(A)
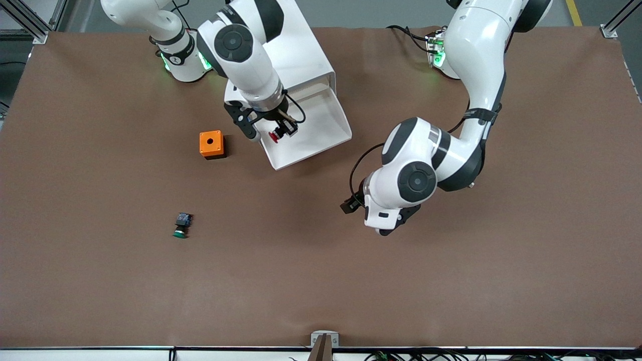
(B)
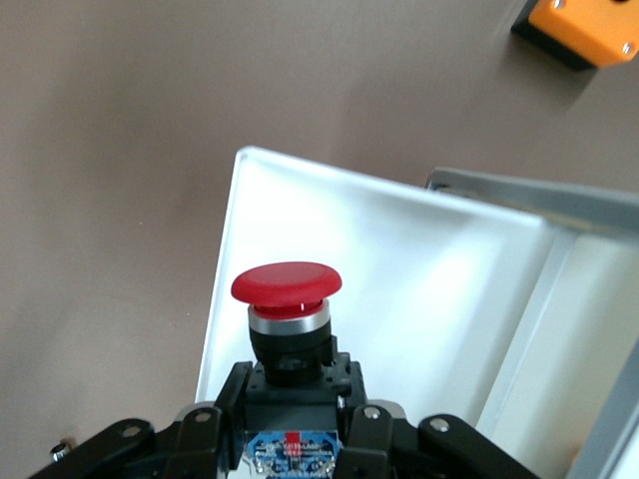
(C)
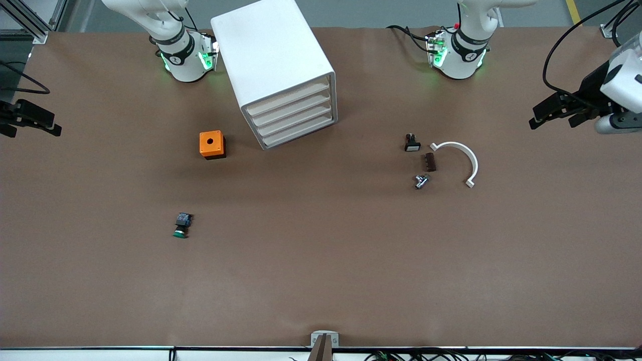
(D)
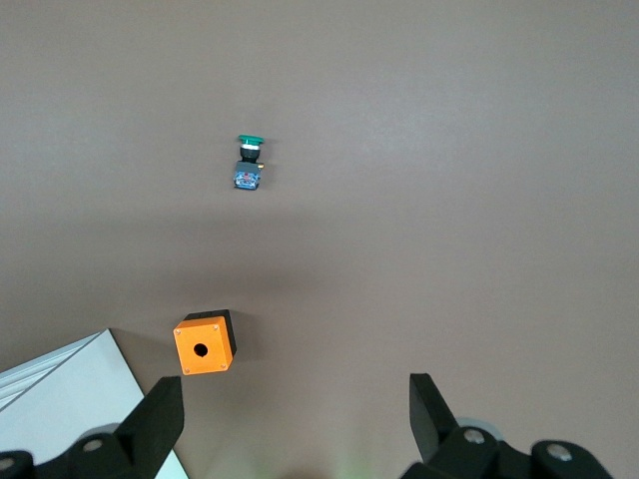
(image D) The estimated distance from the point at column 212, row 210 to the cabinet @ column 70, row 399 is 33 centimetres.
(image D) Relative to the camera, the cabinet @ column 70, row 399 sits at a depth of 52 centimetres.
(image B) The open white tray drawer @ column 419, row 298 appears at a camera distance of 25 centimetres.
